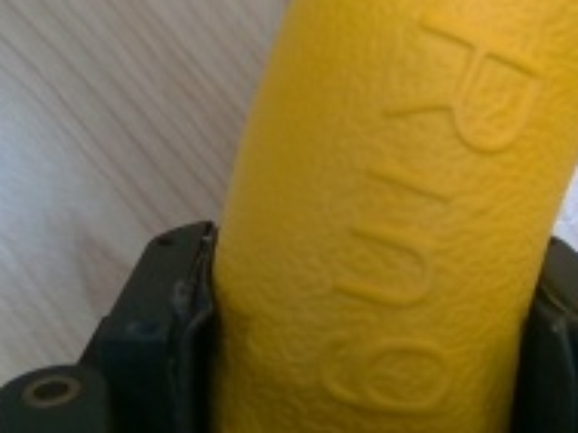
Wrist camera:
Between the surface at (x=475, y=351) and the surface at (x=210, y=136), the one that comes first in depth is the surface at (x=475, y=351).
Checking the surface at (x=44, y=179) against the surface at (x=373, y=250), the one with less depth is the surface at (x=373, y=250).
The distance from the camera to the surface at (x=502, y=339) is 6.9 centimetres.
In this image, the depth of the surface at (x=376, y=320) is roughly 6.4 centimetres.
Judging by eye, the surface at (x=444, y=320) is 6.4 centimetres from the camera.
